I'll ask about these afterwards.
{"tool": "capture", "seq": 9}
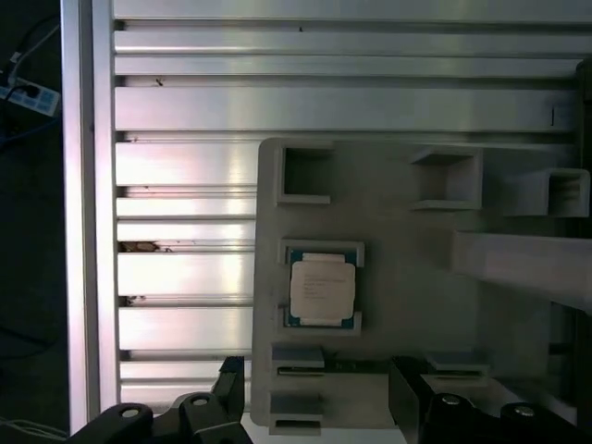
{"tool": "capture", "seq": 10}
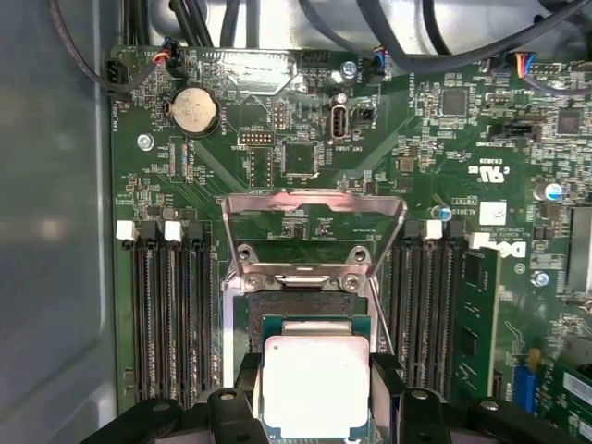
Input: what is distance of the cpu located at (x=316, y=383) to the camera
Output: roughly 148 mm
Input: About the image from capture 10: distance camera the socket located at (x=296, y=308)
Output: roughly 176 mm
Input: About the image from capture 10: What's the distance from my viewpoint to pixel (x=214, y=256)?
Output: roughly 178 mm
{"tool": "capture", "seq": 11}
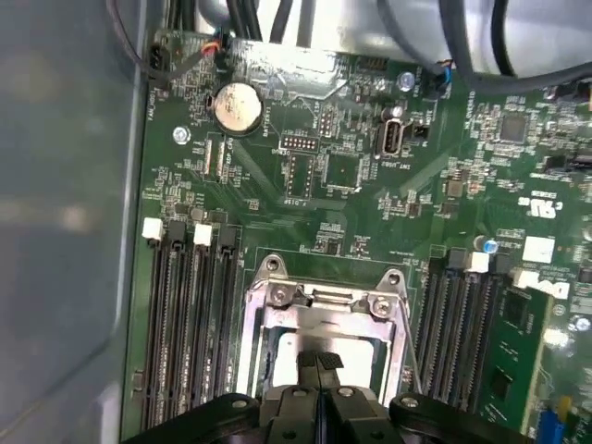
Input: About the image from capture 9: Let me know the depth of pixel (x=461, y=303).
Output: roughly 263 mm
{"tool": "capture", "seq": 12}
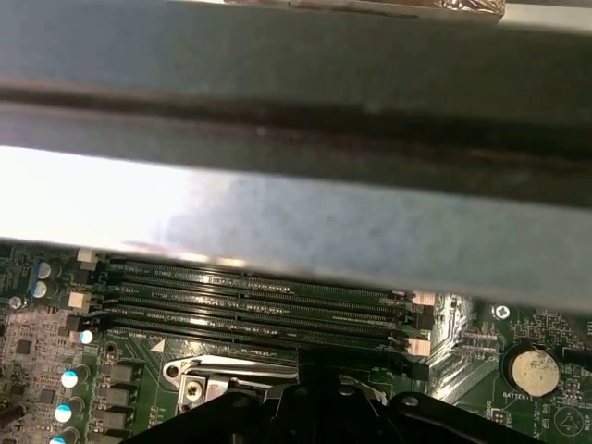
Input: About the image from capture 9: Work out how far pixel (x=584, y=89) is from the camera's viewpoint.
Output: roughly 251 mm
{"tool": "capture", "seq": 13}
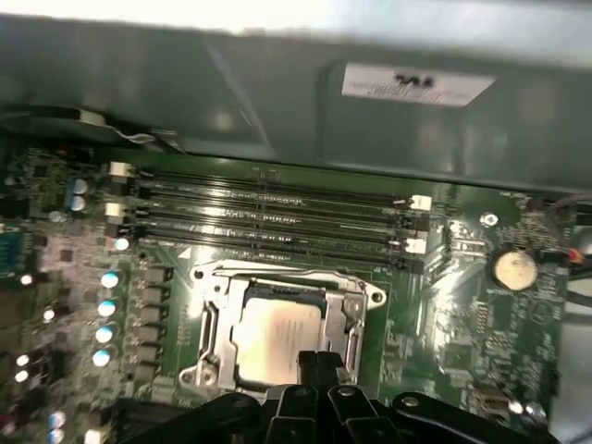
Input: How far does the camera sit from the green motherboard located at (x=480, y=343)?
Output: roughly 192 mm
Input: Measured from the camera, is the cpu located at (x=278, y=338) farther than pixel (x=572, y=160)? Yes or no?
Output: yes
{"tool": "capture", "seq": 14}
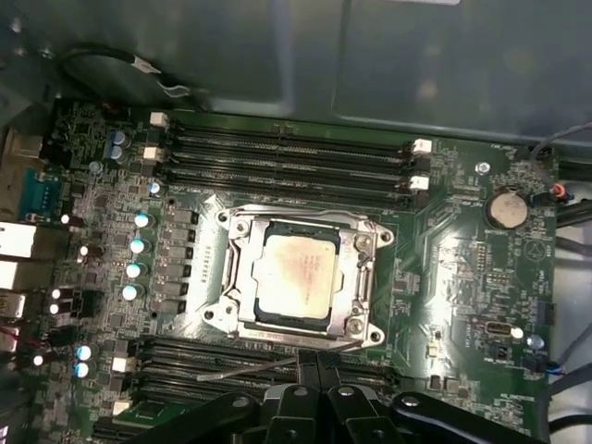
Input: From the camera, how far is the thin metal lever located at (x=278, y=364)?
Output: roughly 206 mm
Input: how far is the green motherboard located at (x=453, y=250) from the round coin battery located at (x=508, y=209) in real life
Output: roughly 38 mm
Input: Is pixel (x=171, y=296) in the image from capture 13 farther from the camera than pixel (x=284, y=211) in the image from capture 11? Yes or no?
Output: yes
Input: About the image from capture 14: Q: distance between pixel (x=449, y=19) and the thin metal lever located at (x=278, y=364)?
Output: roughly 180 mm
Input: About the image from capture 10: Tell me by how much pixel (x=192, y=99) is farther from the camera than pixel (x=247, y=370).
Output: roughly 30 mm
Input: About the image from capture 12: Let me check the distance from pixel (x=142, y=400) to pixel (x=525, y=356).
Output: roughly 177 mm
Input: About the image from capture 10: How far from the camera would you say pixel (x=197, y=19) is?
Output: roughly 178 mm
